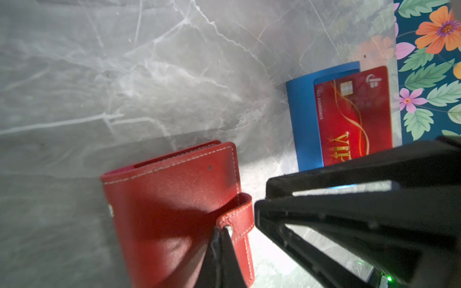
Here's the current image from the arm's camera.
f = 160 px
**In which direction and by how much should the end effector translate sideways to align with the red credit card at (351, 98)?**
Looks like 4.4 in to the right.

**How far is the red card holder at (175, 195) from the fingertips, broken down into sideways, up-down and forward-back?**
1.0 in to the left, 1.1 in up and 0.0 in forward, gripper frame.

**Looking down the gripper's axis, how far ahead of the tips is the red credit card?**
Approximately 3.3 in.

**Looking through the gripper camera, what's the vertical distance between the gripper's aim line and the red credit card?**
Should be 2.3 in up.

